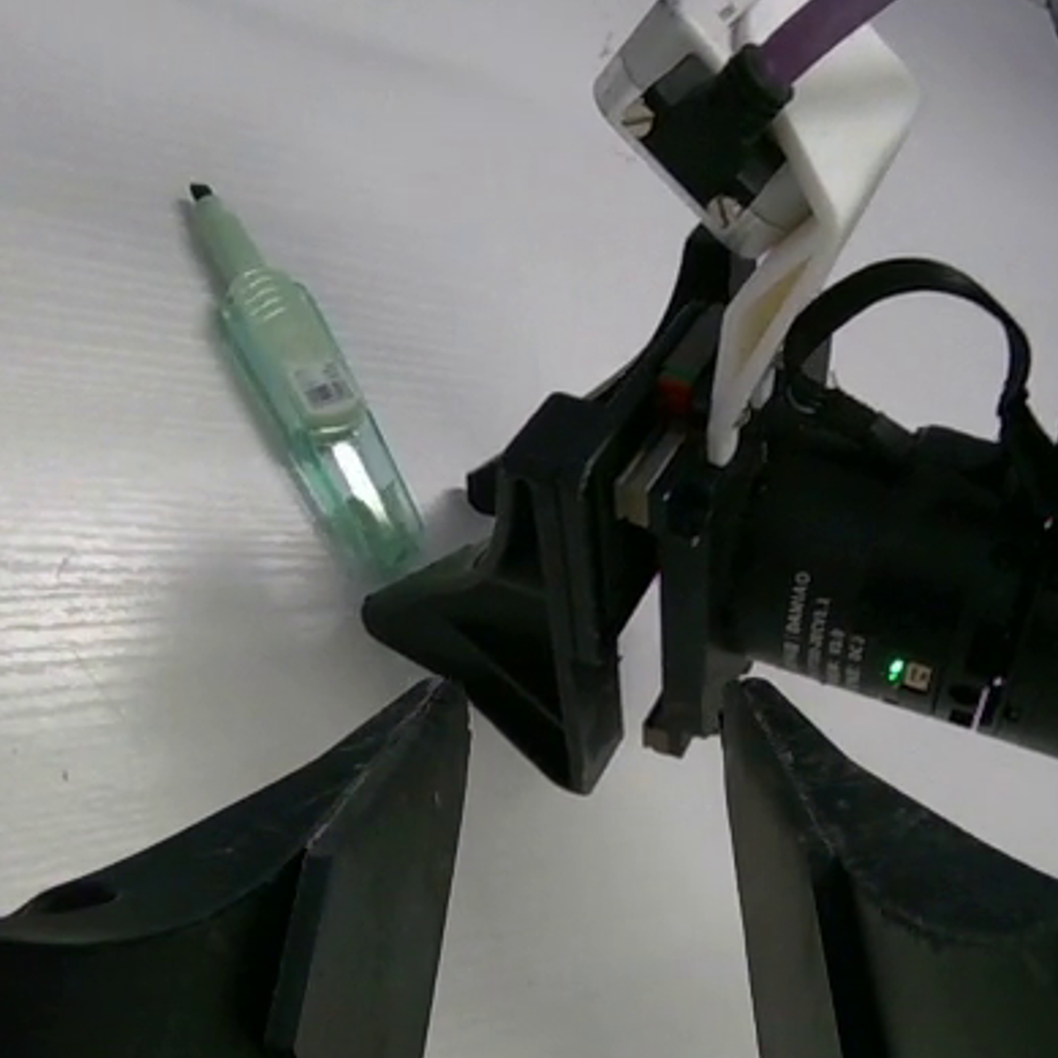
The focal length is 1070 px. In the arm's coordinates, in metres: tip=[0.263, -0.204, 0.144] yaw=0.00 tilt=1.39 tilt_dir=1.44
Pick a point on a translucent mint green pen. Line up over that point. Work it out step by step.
Translucent mint green pen: pixel (295, 373)
Where the gripper would land: (265, 860)
Error right in the image ≈ -0.016 m, after correcting for the viewing angle (in raw pixels, the point is right of the landing spot)
Error up in the image ≈ 0.124 m
Image right, in the arm's axes = (cos(yaw), sin(yaw)) = (cos(0.00), sin(0.00)) = (1.000, 0.000)
Image up, in the arm's axes = (-sin(yaw), cos(yaw)) = (0.000, 1.000)
Move = error right * image right + error up * image up = -0.016 * (1.000, 0.000) + 0.124 * (0.000, 1.000) = (-0.016, 0.124) m
Target = tip + move = (0.263, -0.204) + (-0.016, 0.124) = (0.247, -0.080) m
Distance to move = sqrt((-0.016)^2 + 0.124^2) = 0.125 m
Lined up before moving (within 0.02 m)? 0.125 >= 0.02, so no
